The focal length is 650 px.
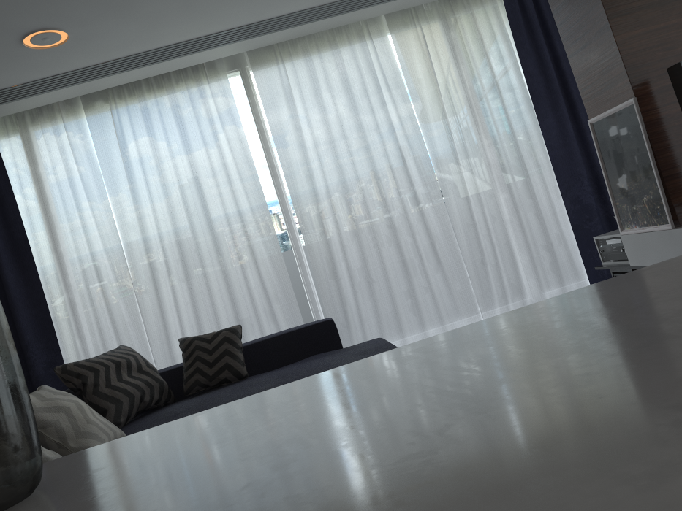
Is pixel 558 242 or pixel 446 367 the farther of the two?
pixel 558 242

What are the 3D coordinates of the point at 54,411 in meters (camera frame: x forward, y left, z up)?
(2.78, 1.22, -0.66)

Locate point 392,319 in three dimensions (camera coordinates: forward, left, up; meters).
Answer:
(4.86, -0.39, -0.47)

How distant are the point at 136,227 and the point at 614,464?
4.83m

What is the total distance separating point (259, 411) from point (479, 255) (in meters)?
4.49

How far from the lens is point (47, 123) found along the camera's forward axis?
186 inches

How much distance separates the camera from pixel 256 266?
478cm

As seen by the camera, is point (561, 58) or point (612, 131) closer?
point (612, 131)

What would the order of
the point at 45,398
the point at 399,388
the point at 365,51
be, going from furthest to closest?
1. the point at 365,51
2. the point at 45,398
3. the point at 399,388

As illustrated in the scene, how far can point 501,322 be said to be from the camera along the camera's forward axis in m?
0.64

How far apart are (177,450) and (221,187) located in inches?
174

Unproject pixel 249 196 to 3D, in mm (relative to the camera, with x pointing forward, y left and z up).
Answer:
(4826, 687, 449)

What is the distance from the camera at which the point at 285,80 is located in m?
4.81

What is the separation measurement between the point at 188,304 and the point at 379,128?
6.36ft

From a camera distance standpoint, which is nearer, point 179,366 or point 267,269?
point 179,366

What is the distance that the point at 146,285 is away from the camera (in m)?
4.78

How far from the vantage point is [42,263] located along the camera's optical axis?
15.3 ft

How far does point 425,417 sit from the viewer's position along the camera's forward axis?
1.31ft

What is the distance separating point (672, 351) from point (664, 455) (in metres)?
0.14

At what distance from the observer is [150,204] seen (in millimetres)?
4763

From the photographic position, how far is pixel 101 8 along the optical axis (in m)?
3.43

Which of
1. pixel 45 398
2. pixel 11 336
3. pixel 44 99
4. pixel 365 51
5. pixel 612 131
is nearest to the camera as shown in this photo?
pixel 11 336

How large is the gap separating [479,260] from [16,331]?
135 inches
